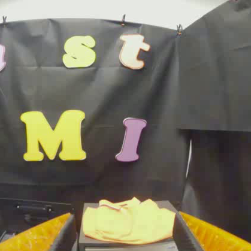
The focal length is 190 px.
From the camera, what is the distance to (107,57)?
1080 millimetres

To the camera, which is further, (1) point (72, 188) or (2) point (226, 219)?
(1) point (72, 188)

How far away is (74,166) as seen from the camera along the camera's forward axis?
104.4 centimetres

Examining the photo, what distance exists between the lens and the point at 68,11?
3.348 ft

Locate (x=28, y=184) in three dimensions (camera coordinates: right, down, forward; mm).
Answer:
(-574, 386, 989)

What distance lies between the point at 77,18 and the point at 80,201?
4.332 ft

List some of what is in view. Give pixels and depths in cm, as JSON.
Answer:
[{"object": "crumpled yellow cloth garment", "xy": [127, 221], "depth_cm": 56.9}]

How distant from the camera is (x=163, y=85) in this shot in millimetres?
1150

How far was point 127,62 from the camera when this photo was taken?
3.624 feet

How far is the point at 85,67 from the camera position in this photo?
1.052 metres

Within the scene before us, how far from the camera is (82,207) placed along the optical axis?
106.4cm

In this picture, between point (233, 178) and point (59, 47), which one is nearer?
point (233, 178)

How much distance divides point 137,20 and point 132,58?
0.364 m

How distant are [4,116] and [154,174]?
3.193 ft

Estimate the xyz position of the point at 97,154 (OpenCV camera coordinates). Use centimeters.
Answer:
(-15.9, 18.8, 107.1)

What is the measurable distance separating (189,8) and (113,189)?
5.245 ft

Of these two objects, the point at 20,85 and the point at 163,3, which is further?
the point at 163,3

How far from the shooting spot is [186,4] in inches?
45.63
